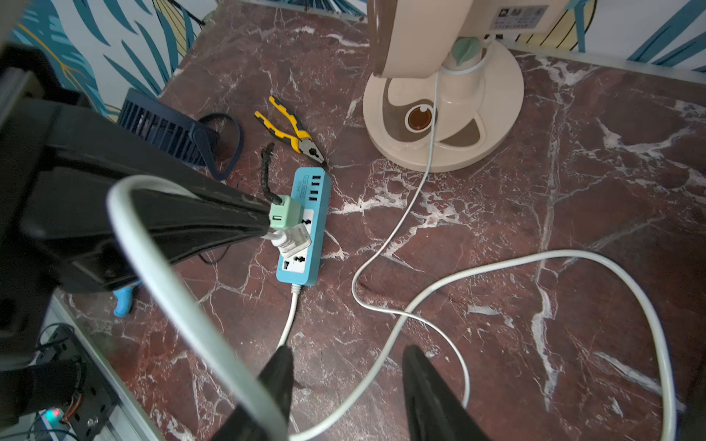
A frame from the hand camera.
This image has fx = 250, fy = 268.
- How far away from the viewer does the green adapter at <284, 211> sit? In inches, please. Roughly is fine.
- 12 inches
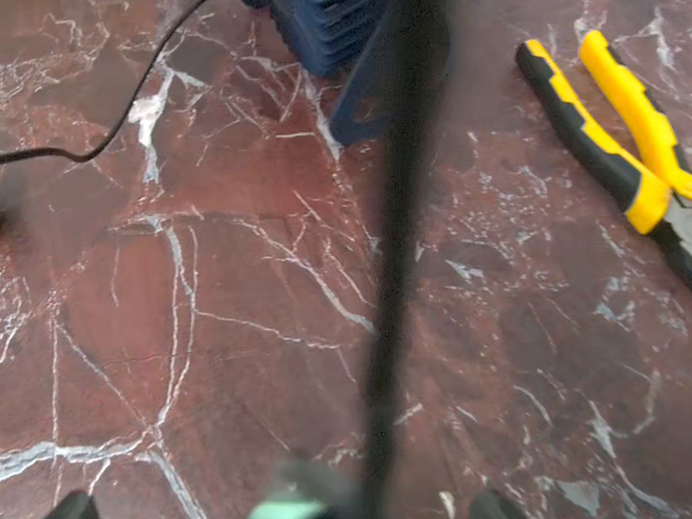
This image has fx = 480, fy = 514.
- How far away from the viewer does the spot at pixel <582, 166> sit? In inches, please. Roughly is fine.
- 11 inches
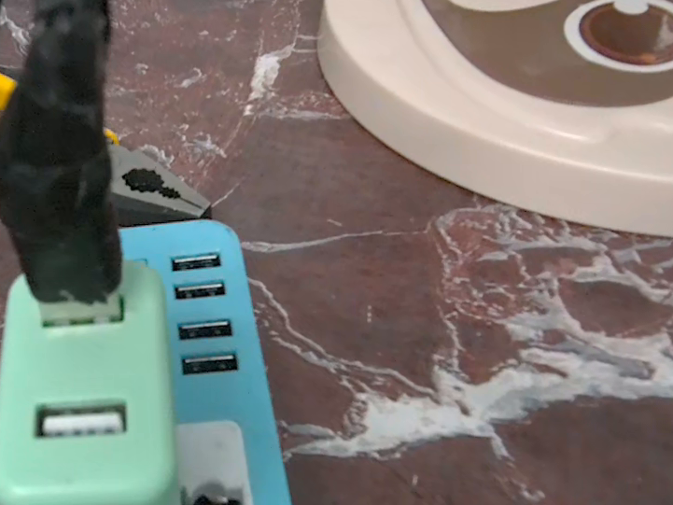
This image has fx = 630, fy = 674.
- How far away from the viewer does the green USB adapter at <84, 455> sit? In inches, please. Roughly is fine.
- 3 inches
